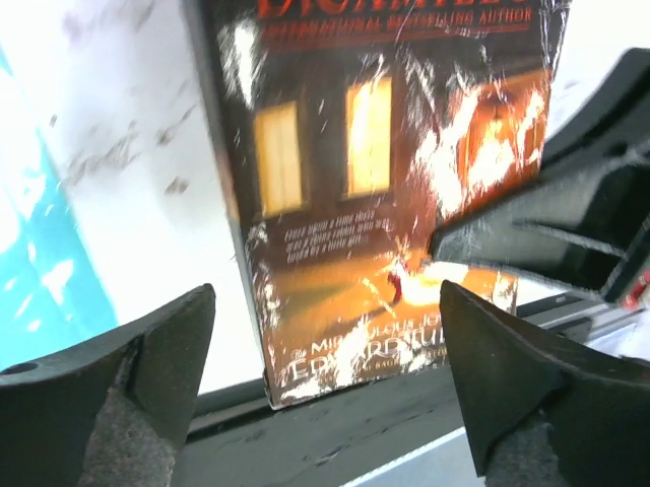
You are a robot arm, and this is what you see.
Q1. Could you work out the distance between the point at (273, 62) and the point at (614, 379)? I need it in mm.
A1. Roughly 112 mm

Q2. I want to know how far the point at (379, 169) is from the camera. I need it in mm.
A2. Roughly 147 mm

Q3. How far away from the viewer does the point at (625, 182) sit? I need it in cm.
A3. Roughly 16.2 cm

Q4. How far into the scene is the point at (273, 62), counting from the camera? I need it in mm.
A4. Roughly 117 mm

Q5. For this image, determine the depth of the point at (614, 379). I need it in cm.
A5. Roughly 6.4 cm

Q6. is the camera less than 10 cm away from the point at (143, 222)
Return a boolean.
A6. False

